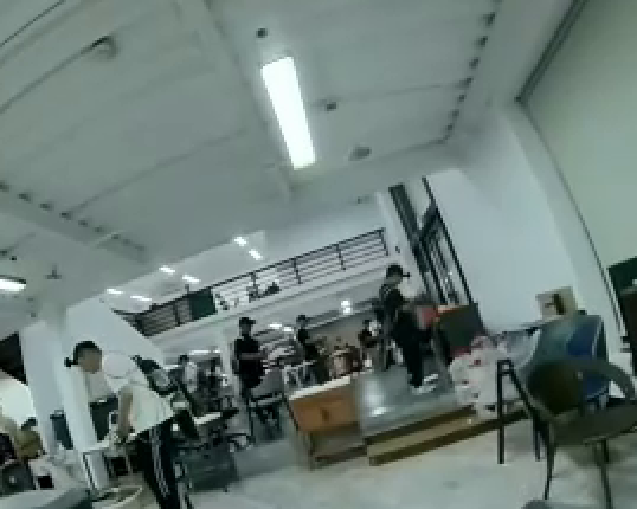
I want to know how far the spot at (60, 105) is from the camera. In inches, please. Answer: Approximately 72 inches.
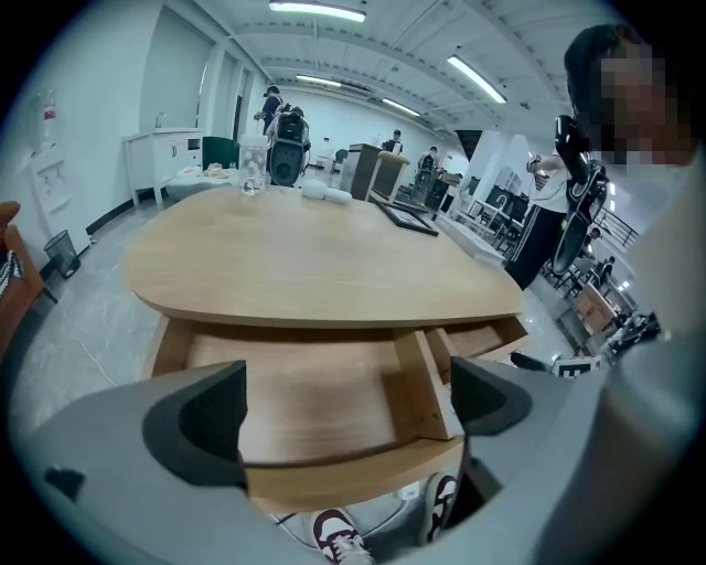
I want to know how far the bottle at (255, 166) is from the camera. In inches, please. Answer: Approximately 12 inches.
